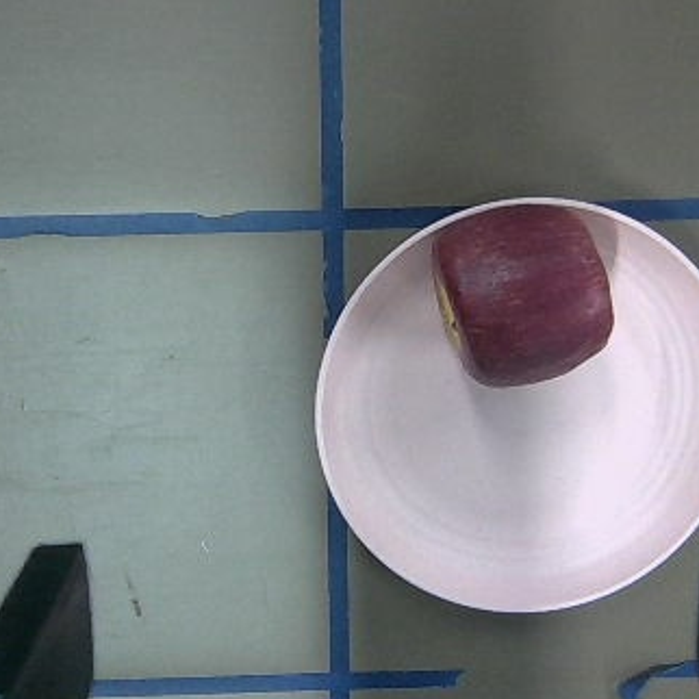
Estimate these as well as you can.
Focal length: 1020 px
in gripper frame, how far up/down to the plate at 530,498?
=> down 118 millimetres
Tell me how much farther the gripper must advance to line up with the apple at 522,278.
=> about 250 millimetres
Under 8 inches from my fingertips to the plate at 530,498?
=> no
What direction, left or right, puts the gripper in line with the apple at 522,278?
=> right
